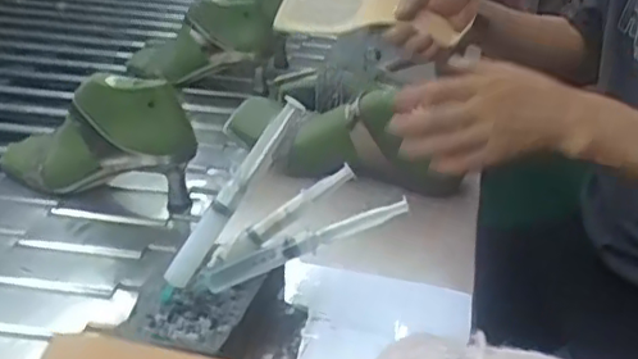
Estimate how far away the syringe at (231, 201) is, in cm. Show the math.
Edges: (296, 100), (171, 287)
Real size ~ 15.4 cm
Size in the image = sqrt((296 - 171)**2 + (287 - 100)**2) = 225 px
Focal length ~ 740 px
Distance = focal length * real size / size in the image = 740 * 15.4 / 225 = 50.6 cm
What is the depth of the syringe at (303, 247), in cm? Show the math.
Edges: (202, 285), (406, 200)
Real size ~ 16.2 cm
Size in the image = sqrt((406 - 202)**2 + (285 - 200)**2) = 221 px
Distance = focal length * real size / size in the image = 740 * 16.2 / 221 = 54.2 cm
